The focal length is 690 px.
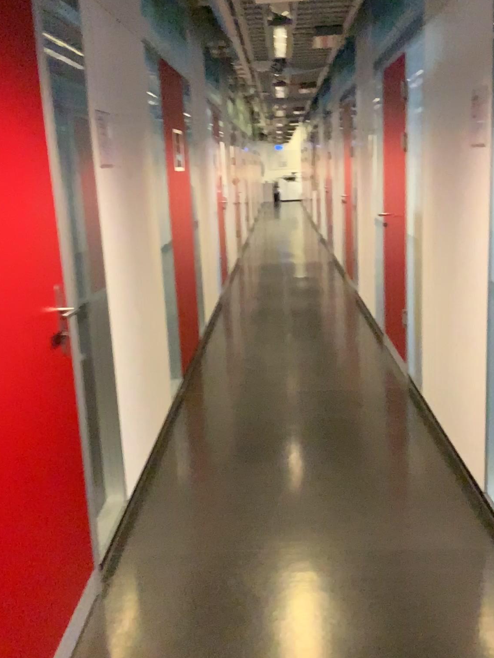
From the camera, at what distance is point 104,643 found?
7.23 feet

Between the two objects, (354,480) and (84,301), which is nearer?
(84,301)

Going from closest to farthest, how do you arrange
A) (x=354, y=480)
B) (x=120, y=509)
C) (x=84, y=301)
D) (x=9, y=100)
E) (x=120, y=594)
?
(x=9, y=100) < (x=120, y=594) < (x=84, y=301) < (x=120, y=509) < (x=354, y=480)

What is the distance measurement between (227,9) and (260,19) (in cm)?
35

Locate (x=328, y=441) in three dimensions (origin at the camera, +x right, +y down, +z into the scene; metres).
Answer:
(0.43, 0.60, 3.69)

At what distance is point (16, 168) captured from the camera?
6.22 ft

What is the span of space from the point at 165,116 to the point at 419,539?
3082mm

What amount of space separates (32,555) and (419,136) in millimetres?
2628

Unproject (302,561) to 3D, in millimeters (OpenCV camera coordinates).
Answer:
(206, 862, 2592)

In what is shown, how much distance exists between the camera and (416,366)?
3.79 metres

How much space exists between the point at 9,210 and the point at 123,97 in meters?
1.74

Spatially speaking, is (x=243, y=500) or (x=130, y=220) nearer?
(x=243, y=500)

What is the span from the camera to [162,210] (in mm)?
4339

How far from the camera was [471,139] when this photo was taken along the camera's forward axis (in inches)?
108

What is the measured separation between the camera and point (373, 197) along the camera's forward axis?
495 cm

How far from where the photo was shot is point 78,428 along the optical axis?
101 inches

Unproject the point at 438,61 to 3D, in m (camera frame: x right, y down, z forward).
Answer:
(0.85, -1.19, 3.03)

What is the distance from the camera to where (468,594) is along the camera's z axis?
7.73 ft

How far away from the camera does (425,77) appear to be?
323 centimetres

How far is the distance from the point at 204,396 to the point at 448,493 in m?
1.87

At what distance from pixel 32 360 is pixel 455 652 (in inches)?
59.8

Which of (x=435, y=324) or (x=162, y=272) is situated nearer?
(x=435, y=324)

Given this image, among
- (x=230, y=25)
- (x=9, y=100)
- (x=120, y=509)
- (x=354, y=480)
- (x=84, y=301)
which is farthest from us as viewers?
(x=230, y=25)
